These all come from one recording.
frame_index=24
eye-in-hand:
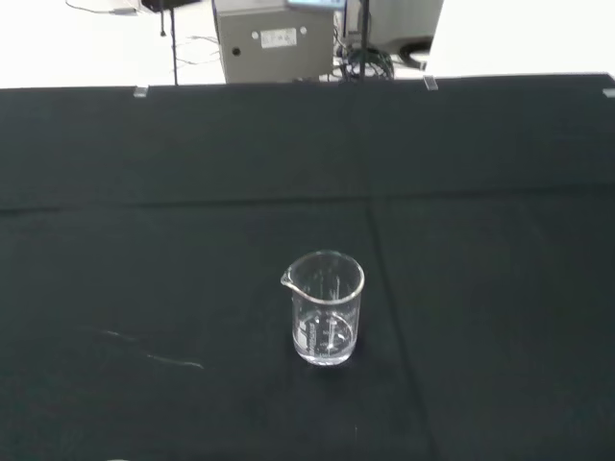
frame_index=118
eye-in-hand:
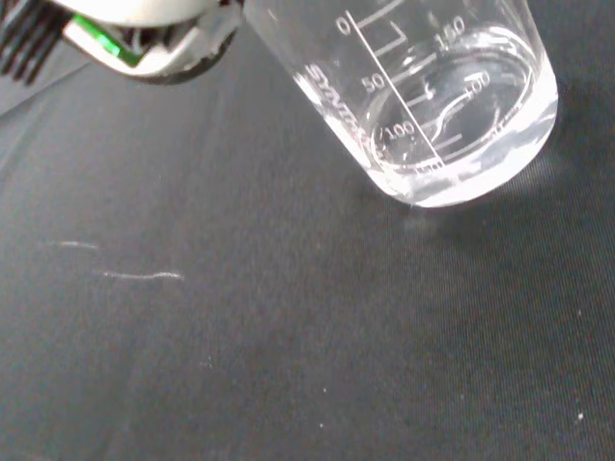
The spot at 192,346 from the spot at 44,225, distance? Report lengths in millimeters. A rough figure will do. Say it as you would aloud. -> one hundred eighty-seven millimetres
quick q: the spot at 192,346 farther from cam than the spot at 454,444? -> yes
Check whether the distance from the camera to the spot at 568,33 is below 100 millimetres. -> no
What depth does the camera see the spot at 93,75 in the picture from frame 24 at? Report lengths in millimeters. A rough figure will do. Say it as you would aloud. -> two thousand six hundred nine millimetres
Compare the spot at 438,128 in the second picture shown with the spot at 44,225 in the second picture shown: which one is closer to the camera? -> the spot at 438,128 in the second picture shown
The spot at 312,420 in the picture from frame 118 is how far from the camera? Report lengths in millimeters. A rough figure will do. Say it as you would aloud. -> one hundred seventy millimetres
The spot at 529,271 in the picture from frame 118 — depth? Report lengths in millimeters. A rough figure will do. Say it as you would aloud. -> one hundred fifty-seven millimetres
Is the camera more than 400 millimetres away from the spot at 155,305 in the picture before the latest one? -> yes
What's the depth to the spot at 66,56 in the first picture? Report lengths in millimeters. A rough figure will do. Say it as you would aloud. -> two thousand seven hundred fifty-six millimetres
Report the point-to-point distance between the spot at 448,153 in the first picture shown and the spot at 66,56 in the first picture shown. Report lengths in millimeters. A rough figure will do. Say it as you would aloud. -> two thousand four hundred seventeen millimetres
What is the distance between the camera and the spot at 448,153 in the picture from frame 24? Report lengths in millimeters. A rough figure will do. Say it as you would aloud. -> eight hundred sixty-six millimetres
